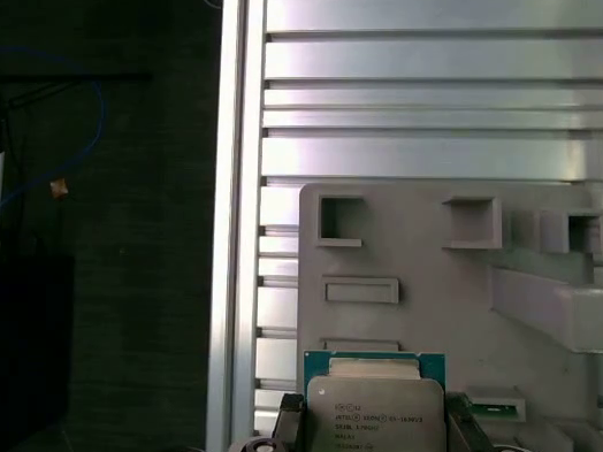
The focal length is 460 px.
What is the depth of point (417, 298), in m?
0.341
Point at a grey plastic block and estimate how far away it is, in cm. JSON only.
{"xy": [588, 319], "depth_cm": 20.0}
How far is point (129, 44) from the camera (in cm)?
127.7
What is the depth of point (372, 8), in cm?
36.9
